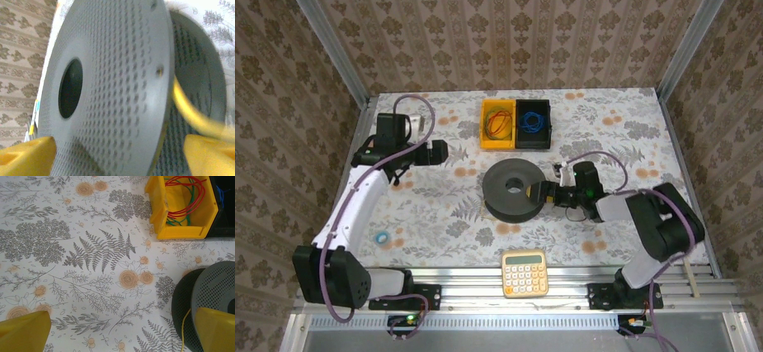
TCP lateral offset to the spool at pixel (216, 289): 0.178 metres to the right
the spool at pixel (216, 289) along-axis offset from the jaw tips: 0.145 metres
